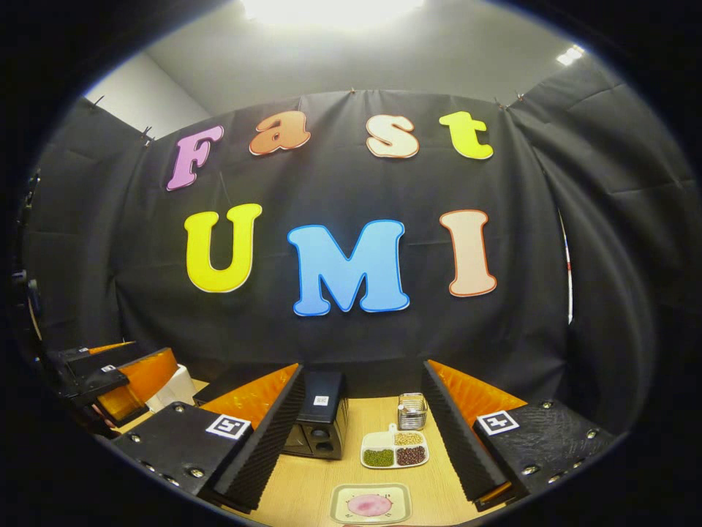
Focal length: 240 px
> Give the depth of the oven at (319, 424) relative to the camera.
(A) 499 mm
(B) 341 mm
(C) 732 mm
B
> Along the viewing direction, how far away is the spot at (177, 206)?
(A) 90 mm
(B) 356 mm
(C) 179 mm
(D) 709 mm
D
> How far into the scene is the spot at (402, 110), counting from the camera?
(A) 446 mm
(B) 719 mm
B
> please estimate depth for the spot at (178, 197)
(A) 1496 mm
(B) 339 mm
(C) 712 mm
(D) 161 mm
C
> How far off is the spot at (420, 188) from whoever took this picture?
(A) 685 mm
(B) 488 mm
A
> How much distance separates the camera from the spot at (512, 272)?
(A) 153 mm
(B) 315 mm
(C) 1338 mm
(D) 649 mm
D
